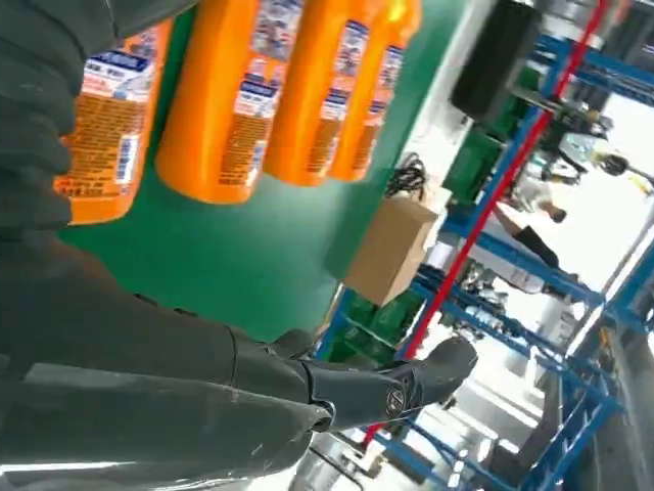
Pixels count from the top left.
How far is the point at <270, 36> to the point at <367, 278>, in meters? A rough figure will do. In the real scene, the point at <270, 36> and the point at <367, 278> are separated by 0.72 m, point to point.
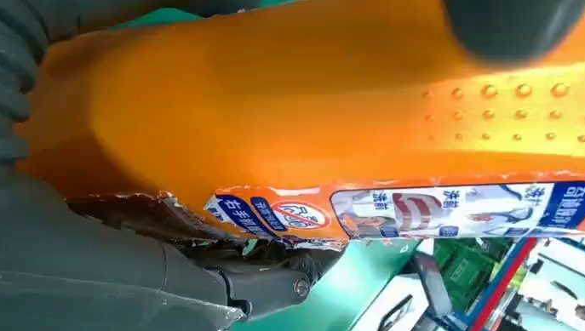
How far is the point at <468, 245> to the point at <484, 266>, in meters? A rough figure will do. In the real scene, the point at <468, 245> and the point at <484, 266> are separated by 0.19 m, point to point.
